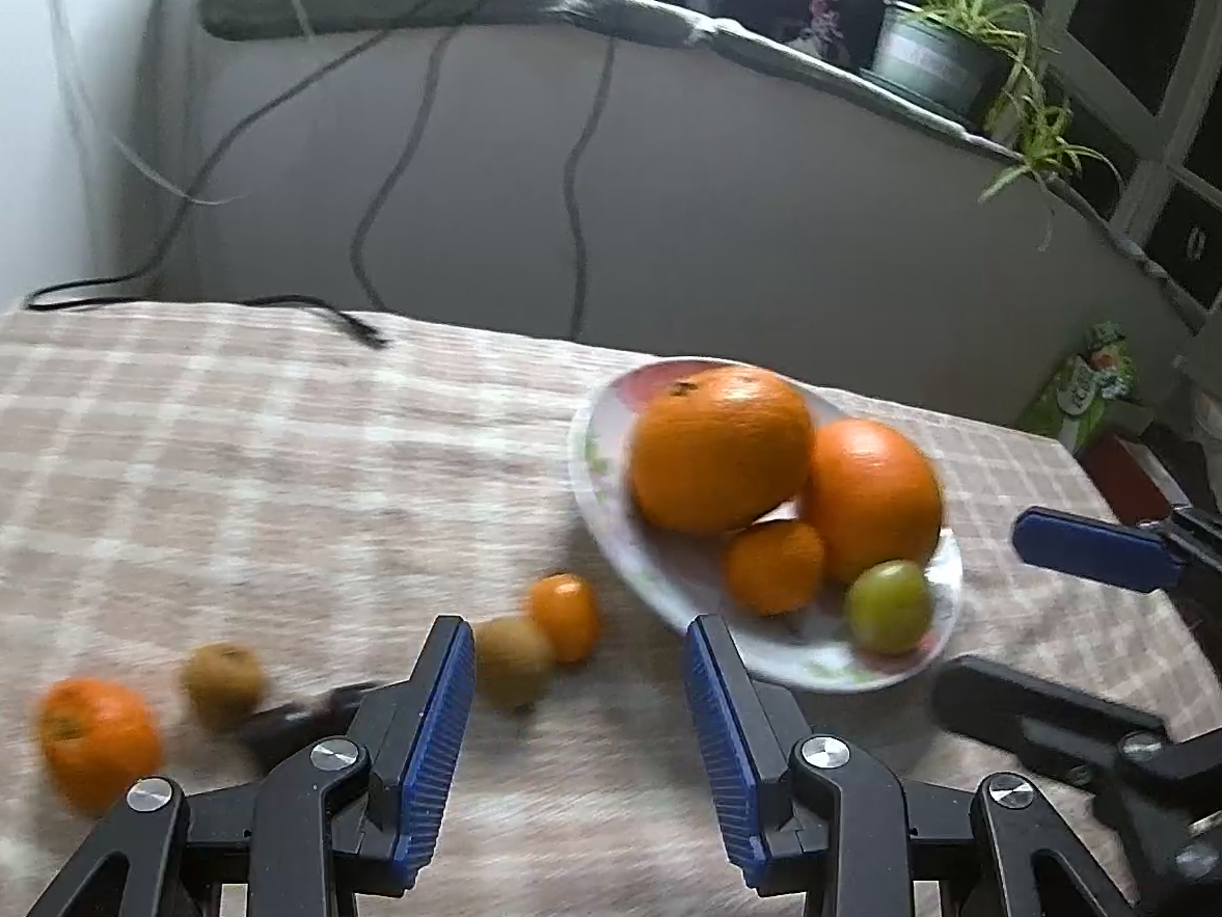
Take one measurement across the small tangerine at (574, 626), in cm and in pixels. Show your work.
Actual size ≈ 3.0 cm
Endpoints: (544, 577), (591, 654)
Size in pixels = √((591 - 544)² + (654 - 577)²) = 90 px
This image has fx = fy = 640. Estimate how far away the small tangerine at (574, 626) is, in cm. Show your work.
Depth = focal length × actual size / size in pixels = 640 × 3.0 / 90 = 21.3 cm
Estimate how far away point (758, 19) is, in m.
1.018
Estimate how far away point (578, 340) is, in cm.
66.0
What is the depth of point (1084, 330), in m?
0.727
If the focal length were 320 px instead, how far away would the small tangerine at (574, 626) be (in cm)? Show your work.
Depth = focal length × actual size / size in pixels = 320 × 3.0 / 90 = 10.7 cm
